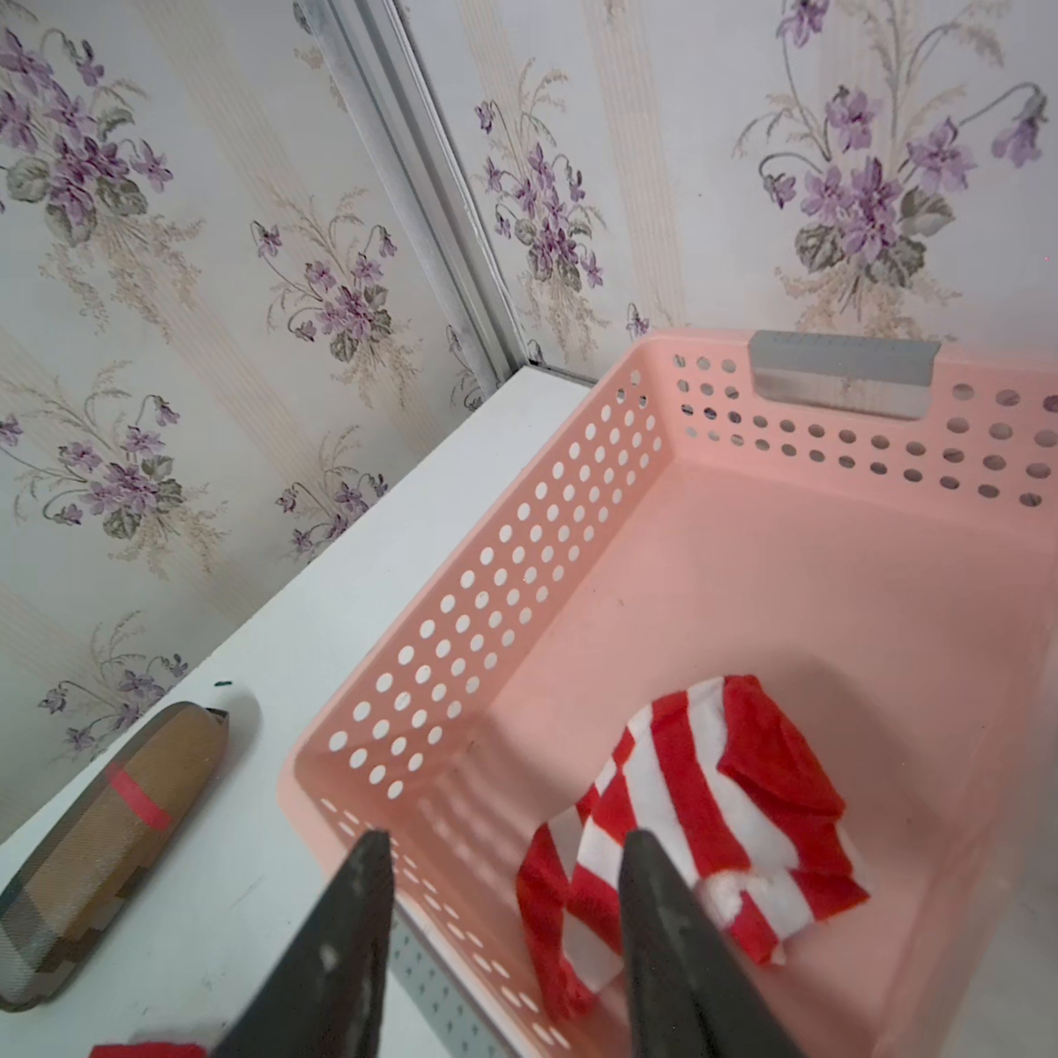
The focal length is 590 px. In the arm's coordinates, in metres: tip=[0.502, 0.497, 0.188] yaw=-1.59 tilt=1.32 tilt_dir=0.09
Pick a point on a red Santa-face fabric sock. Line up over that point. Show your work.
Red Santa-face fabric sock: at (710, 777)
Going straight down, the gripper lands at: (689, 1055)
Gap right in the picture ≈ 0.030 m
Gap up in the picture ≈ 0.061 m
Picture right, in the arm's axes = (cos(yaw), sin(yaw)) = (cos(-1.59), sin(-1.59)) = (-0.019, -1.000)
Picture up, in the arm's axes = (-sin(yaw), cos(yaw)) = (1.000, -0.019)
Move = gap right · picture right + gap up · picture up = 0.030 · (-0.019, -1.000) + 0.061 · (1.000, -0.019) = (0.060, -0.031) m
Goal = tip + move = (0.502, 0.497) + (0.060, -0.031) = (0.562, 0.466) m
Length of the move = √(0.060² + (-0.031)²) = 0.068 m
Lined up already (within 0.02 m)? 0.068 ≥ 0.02, so no
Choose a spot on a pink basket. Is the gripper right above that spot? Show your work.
Pink basket: at (868, 560)
Going straight down, the gripper lands at: (689, 1055)
Gap right in the picture ≈ 0.125 m
Gap up in the picture ≈ 0.167 m
Picture right, in the arm's axes = (cos(yaw), sin(yaw)) = (cos(-1.59), sin(-1.59)) = (-0.019, -1.000)
Picture up, in the arm's axes = (-sin(yaw), cos(yaw)) = (1.000, -0.019)
Move = gap right · picture right + gap up · picture up = 0.125 · (-0.019, -1.000) + 0.167 · (1.000, -0.019) = (0.165, -0.128) m
Goal = tip + move = (0.502, 0.497) + (0.165, -0.128) = (0.667, 0.369) m
Length of the move = √(0.165² + (-0.128)²) = 0.209 m
Lined up (within 0.02 m)? 0.209 ≥ 0.02, so no
